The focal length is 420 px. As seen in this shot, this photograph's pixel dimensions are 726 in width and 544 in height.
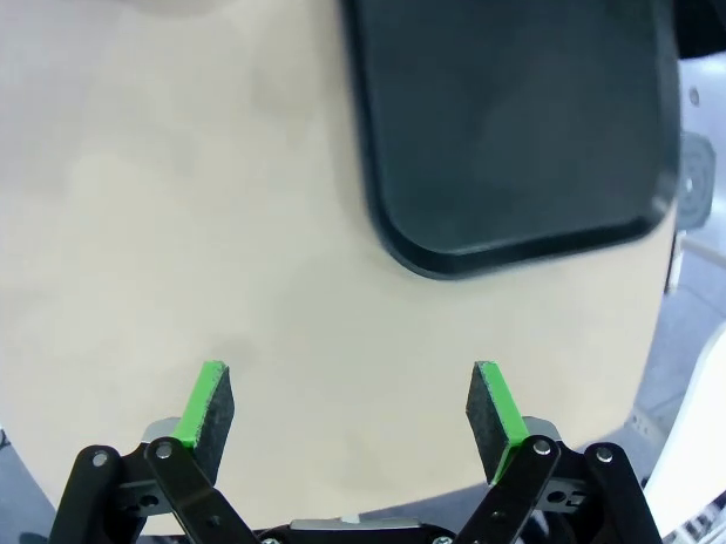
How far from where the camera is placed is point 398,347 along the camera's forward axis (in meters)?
0.288

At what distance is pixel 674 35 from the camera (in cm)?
23.4

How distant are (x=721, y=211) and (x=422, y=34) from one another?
2.068 m

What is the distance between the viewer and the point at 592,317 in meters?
0.322

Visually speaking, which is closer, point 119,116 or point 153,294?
point 119,116

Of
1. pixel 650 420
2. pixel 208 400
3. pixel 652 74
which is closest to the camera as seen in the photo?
pixel 208 400

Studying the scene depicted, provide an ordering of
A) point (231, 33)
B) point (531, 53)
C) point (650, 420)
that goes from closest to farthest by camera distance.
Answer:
point (231, 33) < point (531, 53) < point (650, 420)

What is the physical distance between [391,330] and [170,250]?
0.150 metres

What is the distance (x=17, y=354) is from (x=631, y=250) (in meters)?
0.489

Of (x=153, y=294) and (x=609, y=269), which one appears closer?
(x=153, y=294)

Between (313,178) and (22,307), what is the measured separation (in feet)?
0.707

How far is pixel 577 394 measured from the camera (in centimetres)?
35.3

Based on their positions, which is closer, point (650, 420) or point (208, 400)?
point (208, 400)

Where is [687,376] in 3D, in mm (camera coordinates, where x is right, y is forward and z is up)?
(1862, 1865, -587)

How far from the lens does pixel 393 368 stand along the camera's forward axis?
294 mm

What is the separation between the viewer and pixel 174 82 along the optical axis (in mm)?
200

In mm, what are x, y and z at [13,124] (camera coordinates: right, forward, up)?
(-209, 180, 90)

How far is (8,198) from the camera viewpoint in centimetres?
19.4

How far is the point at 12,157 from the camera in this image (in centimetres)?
18.7

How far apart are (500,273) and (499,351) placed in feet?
0.214

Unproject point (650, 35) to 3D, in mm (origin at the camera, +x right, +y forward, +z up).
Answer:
(225, 240, 187)

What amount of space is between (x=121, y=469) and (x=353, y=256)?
19.1cm

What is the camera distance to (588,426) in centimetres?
37.8
